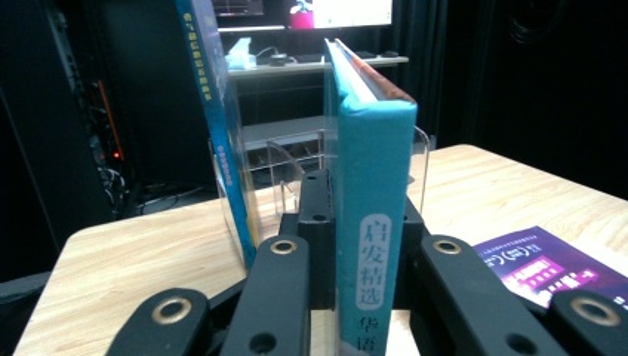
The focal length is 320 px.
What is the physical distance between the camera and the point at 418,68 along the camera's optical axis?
2521mm

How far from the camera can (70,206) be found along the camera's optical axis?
1306mm

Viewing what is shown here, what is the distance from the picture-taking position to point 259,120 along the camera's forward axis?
2014 millimetres

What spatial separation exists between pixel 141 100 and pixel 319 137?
159.3 centimetres

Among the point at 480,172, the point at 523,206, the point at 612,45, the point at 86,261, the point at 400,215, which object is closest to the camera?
the point at 400,215

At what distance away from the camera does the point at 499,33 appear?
1.403 metres

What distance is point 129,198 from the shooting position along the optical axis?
170.9 cm

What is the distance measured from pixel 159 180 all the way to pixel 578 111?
2081 mm

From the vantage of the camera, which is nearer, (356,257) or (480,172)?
(356,257)

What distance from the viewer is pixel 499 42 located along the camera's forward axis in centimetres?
142.1

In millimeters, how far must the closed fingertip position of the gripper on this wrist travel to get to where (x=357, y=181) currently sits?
56

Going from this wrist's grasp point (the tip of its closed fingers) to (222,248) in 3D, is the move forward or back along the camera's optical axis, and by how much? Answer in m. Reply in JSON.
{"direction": "forward", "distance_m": 0.322}

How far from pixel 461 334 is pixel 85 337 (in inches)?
15.20

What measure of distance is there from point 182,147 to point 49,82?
26.48 inches

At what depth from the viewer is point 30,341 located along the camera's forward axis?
1.029ft

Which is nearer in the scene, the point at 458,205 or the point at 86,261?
the point at 86,261

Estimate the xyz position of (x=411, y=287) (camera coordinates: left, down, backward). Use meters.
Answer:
(-0.023, 0.026, -0.078)

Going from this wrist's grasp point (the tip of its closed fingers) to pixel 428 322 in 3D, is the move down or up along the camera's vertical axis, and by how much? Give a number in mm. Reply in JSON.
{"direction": "down", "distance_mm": 24}

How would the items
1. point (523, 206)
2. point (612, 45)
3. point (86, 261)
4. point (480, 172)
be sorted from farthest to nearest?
point (612, 45) > point (480, 172) > point (523, 206) > point (86, 261)

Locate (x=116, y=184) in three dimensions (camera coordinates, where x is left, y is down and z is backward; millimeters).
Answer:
(1005, 29, -1615)

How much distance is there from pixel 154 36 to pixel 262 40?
61.8cm

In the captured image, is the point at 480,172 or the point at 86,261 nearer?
the point at 86,261

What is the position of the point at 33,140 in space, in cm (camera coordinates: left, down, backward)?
(103.7, -14.3, -117.4)

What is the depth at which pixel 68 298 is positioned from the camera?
0.361m

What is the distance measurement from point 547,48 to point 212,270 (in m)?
1.554

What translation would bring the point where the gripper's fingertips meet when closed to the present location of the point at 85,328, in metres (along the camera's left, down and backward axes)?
(0.244, 0.145, -0.211)

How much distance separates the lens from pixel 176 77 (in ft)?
5.176
